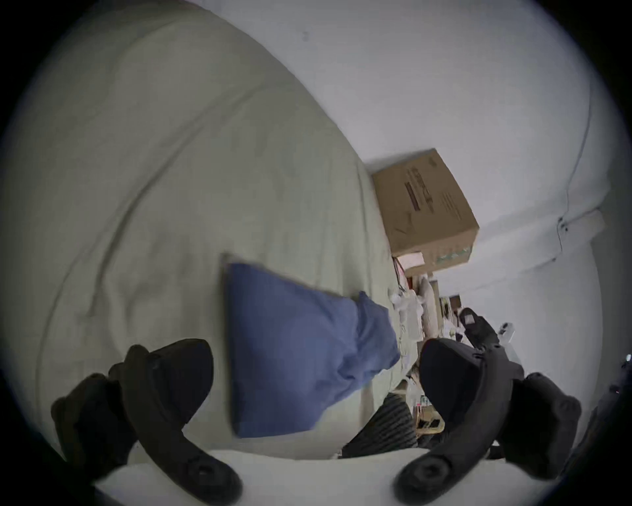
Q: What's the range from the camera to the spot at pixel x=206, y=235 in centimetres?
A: 15.4
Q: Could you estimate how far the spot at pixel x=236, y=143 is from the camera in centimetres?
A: 21.3
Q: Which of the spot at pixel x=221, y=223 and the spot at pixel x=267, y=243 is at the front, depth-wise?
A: spot at pixel x=221, y=223
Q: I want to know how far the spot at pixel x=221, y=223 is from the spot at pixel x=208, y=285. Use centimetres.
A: 6.4
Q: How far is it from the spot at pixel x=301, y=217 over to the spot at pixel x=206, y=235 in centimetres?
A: 16.7
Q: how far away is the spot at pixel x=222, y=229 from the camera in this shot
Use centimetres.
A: 17.0
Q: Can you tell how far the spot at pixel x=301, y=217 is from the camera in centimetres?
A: 29.5
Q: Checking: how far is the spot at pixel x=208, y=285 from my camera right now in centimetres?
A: 14.4
